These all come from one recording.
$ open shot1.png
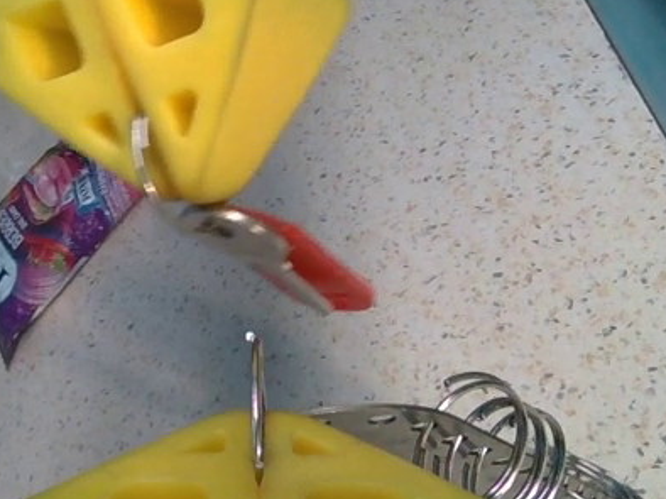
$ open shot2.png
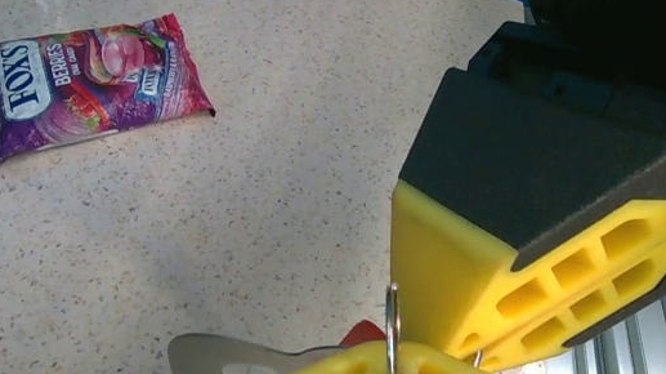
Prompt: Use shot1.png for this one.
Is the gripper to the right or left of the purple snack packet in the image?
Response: right

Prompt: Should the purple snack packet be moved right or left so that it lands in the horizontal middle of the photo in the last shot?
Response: right

